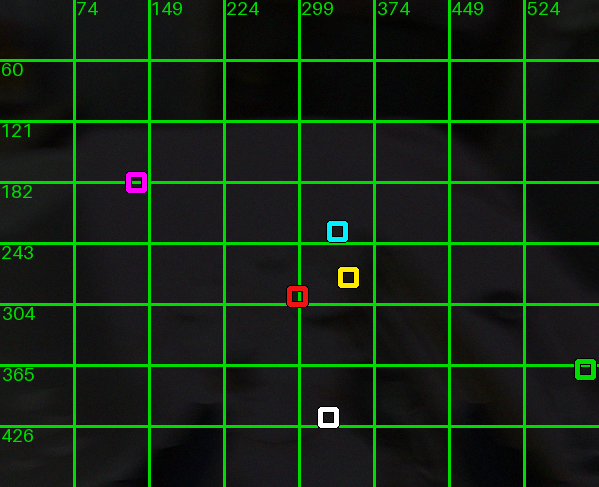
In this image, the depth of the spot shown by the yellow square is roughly 27.0 cm.
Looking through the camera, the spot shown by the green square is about 20.8 cm away.
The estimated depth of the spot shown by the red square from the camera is 24.6 cm.
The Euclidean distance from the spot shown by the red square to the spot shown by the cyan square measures 8.4 cm.
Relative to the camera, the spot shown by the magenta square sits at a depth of 34.7 cm.
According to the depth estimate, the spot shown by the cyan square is 31.2 cm from the camera.
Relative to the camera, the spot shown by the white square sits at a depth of 17.8 cm.
